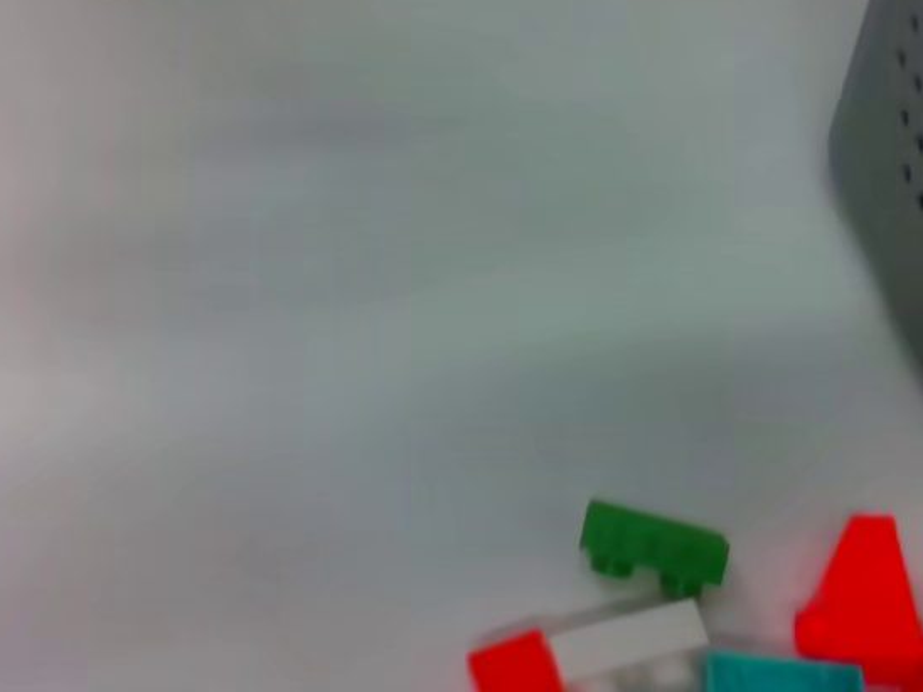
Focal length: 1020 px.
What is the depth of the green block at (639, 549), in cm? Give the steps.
True span ≈ 3.2 cm
Edges: (581, 532), (725, 574)
Apparent span = sqrt((725 - 581)^2 + (574 - 532)^2) = 150 px
Distance from the camera = focal length * true span / apparent span = 1020 * 3.2 / 150 = 21.8 cm
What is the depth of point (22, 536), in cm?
23.2
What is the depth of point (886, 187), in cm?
26.9
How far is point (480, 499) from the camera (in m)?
0.242
